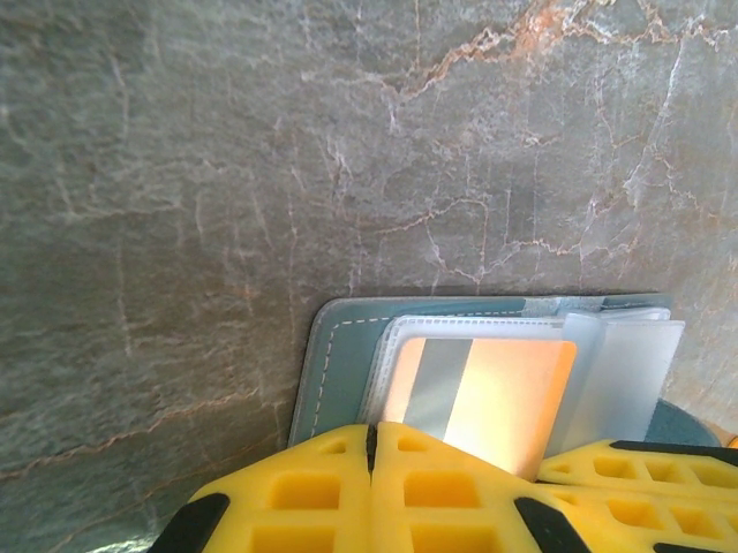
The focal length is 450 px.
Please compare the card holder seen at [347, 358] and the surface at [198, 207] and say which is nearer to the camera. Tell me briefly.
Should be the surface at [198, 207].

Quick one: depth of the surface at [518, 55]? Tell me briefly.
Maybe 8.6 centimeters.

Find the distance between the surface at [423, 312] and the camera. Tell me briefly.
About 9.0 centimeters from the camera.

What depth does the camera see the surface at [582, 302] at? Tell me briefly.
Roughly 13.1 centimeters from the viewpoint.

